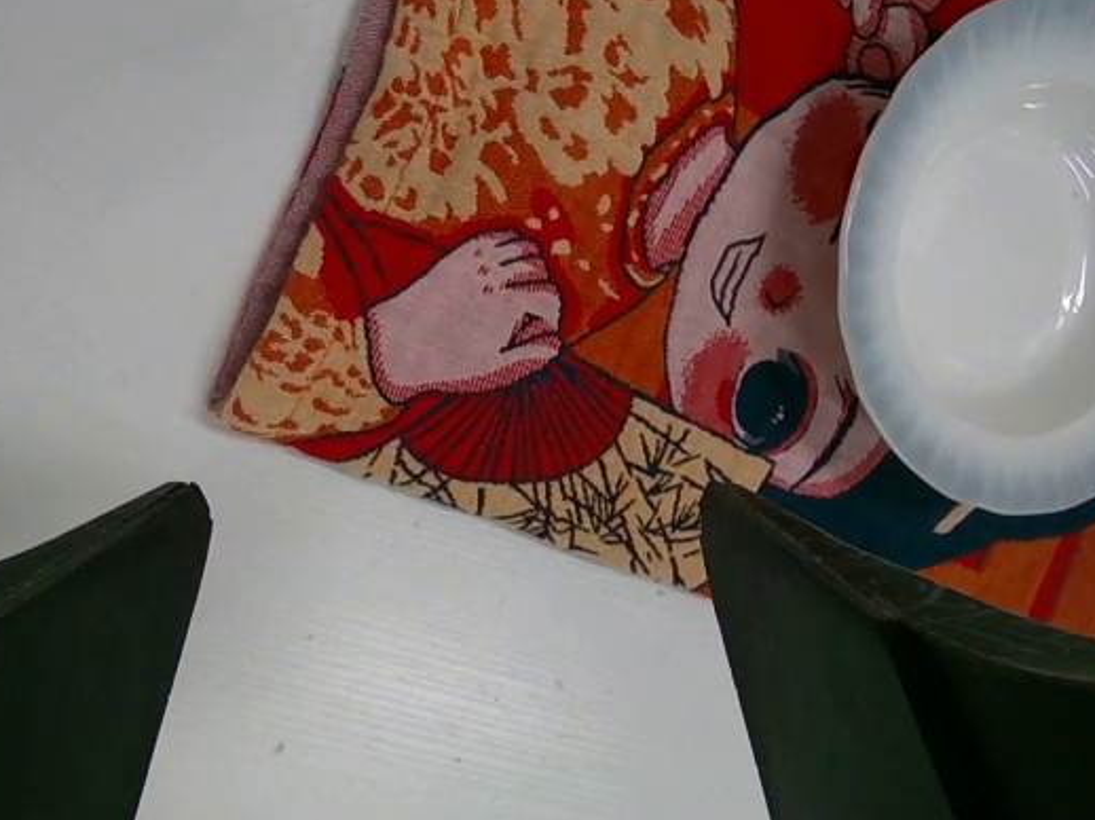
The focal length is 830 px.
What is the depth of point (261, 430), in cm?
27.5
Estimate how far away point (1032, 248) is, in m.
0.359
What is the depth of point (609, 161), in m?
0.301
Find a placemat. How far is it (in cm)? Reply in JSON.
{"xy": [542, 307], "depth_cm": 30.3}
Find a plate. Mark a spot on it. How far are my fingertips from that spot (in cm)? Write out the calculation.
Where the fingertips would meet: pixel (450, 499), depth ~ 14.9 cm
Plate: pixel (996, 237), depth ~ 35.3 cm
Forward = object depth - fingertip depth = 35.3 - 14.9 = 20.4 cm
Right of the fingertips ~ 22.7 cm
Down from the fingertips ~ -9.0 cm
Total distance = sqrt(forward**2 + right**2 + down**2) = sqrt(20.4**2 + 22.7**2 + (-9.0)**2) = 31.8 cm
